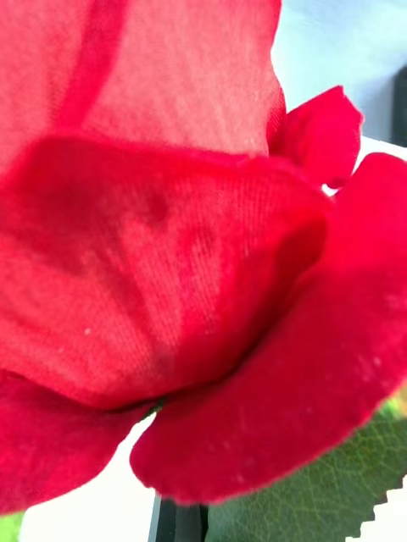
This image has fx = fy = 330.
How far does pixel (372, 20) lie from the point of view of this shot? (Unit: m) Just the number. 1.630
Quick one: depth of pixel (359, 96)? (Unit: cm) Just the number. 152.1
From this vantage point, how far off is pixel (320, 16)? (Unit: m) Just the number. 1.526
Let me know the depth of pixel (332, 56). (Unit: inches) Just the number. 59.5
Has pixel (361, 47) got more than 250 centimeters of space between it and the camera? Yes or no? No
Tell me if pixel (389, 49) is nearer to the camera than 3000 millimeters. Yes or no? Yes
